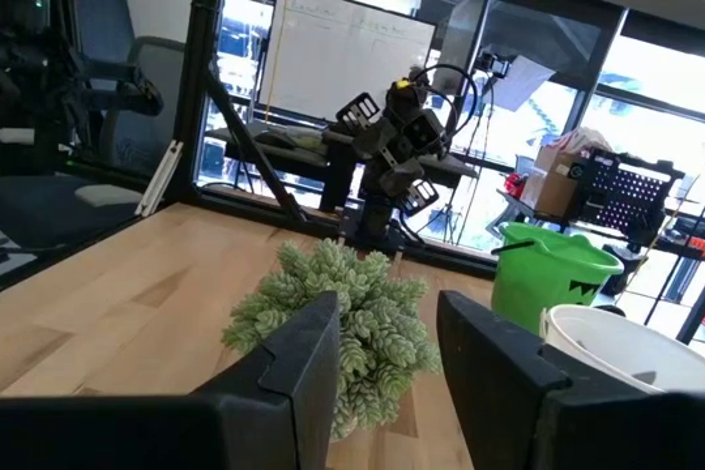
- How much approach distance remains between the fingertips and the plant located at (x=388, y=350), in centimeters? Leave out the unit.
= 13.3
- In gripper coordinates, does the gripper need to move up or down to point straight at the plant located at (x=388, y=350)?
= down
